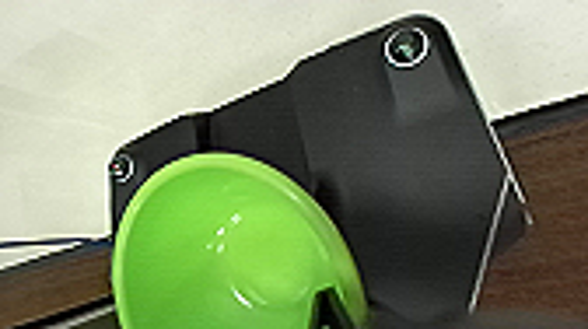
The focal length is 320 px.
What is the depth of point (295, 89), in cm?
48.2
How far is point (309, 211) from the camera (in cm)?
14.9
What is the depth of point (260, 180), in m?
0.154
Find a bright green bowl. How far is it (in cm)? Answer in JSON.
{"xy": [232, 250], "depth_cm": 17.7}
